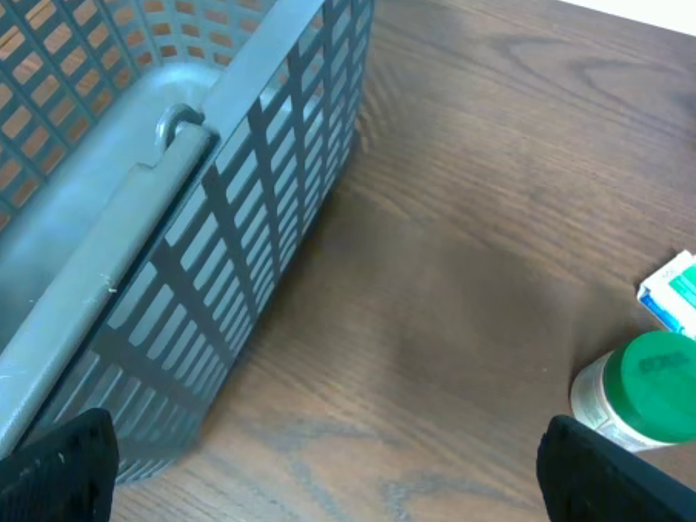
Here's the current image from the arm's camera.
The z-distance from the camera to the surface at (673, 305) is 41 centimeters.
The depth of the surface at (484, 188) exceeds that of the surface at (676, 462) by 10 centimeters.
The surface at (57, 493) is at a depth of 7 centimeters.
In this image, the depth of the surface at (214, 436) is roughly 37 centimeters.
